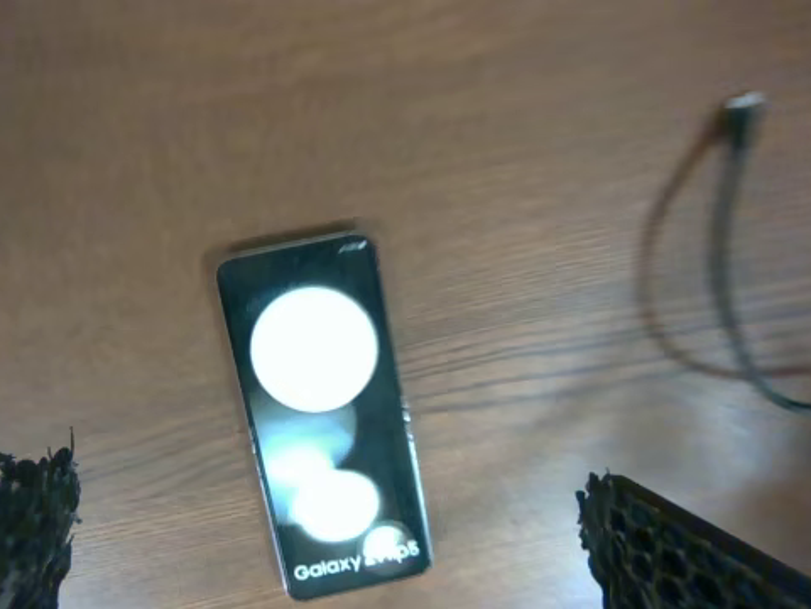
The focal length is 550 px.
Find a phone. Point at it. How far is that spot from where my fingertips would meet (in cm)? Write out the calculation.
Where the fingertips would meet: pixel (335, 500), depth ≈ 9.5 cm
Phone: pixel (299, 286), depth ≈ 24.3 cm
Forward = object depth − fingertip depth = 24.3 − 9.5 = 14.8 cm
Right of the fingertips ≈ -1.7 cm
Down from the fingertips ≈ -4.2 cm
Straight-line distance = √(forward² + right² + down²) = √(14.8² + (-1.7)² + (-4.2)²) = 15.5 cm
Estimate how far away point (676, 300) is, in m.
0.261
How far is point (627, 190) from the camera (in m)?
0.254
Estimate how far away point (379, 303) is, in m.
0.248
